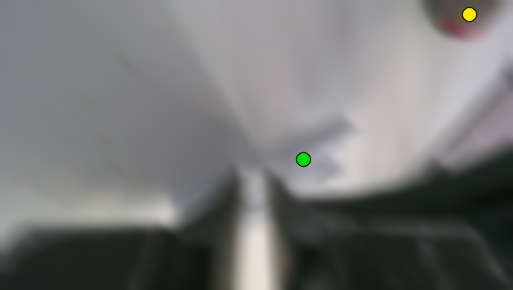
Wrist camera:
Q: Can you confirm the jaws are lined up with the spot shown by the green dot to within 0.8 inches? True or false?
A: False.
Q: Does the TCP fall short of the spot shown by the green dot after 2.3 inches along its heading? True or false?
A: False.
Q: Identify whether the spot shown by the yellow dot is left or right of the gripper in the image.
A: right
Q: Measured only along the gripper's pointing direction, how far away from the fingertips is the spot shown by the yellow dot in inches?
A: The spot shown by the yellow dot: 3.2 inches.
